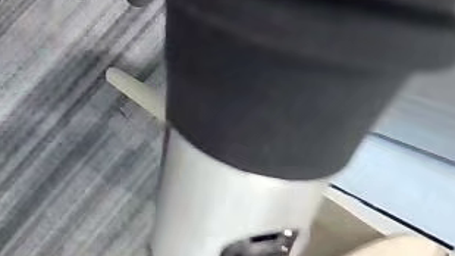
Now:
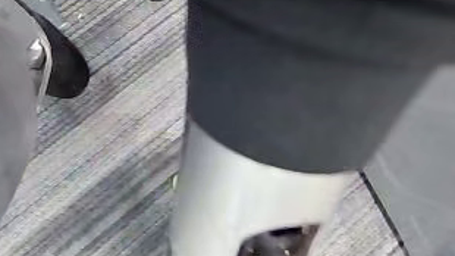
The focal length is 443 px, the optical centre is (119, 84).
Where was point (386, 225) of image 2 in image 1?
hidden
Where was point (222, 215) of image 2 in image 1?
moved
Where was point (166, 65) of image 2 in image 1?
out of view
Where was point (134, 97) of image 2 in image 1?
[56, 0]
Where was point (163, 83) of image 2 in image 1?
out of view
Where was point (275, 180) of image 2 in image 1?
moved
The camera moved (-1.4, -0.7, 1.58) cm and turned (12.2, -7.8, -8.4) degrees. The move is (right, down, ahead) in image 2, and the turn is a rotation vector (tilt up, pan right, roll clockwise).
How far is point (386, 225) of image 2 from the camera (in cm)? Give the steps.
Match in image 1: hidden, so can't triangulate
Depth by eye ≈ 70.2 cm
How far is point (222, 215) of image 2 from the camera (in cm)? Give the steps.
Match in image 1: it moved, so can't triangulate
Depth by eye ≈ 9.3 cm
